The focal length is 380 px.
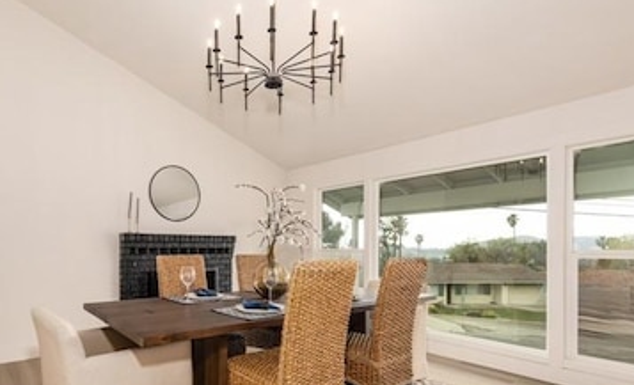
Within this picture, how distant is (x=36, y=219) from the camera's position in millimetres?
3139

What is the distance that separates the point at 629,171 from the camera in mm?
3472

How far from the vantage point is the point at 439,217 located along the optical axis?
447 centimetres

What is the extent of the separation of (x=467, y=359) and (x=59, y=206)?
4.23 metres

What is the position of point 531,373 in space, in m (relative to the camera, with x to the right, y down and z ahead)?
(1.70, 1.55, 3.49)

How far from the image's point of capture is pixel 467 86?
3629 mm

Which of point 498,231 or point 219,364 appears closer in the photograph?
point 219,364

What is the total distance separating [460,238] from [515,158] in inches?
35.2

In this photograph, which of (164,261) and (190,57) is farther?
(190,57)

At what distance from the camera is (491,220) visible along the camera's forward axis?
13.5 feet

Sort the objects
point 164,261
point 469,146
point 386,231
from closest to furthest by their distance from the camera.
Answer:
point 164,261, point 469,146, point 386,231

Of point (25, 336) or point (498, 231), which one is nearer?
point (25, 336)

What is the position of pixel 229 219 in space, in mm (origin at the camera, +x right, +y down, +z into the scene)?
(-1196, 373, 4861)

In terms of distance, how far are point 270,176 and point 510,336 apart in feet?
10.7

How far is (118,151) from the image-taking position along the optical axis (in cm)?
383

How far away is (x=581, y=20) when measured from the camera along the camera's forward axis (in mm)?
2950

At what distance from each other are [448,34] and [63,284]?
390 centimetres

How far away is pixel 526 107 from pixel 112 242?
13.0ft

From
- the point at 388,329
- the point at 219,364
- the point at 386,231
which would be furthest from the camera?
the point at 386,231

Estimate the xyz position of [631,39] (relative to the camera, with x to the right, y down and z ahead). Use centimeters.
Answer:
(180, -86, 304)

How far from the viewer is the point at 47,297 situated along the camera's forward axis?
122 inches

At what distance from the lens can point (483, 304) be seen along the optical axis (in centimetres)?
409

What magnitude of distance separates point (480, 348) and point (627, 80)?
7.54 ft
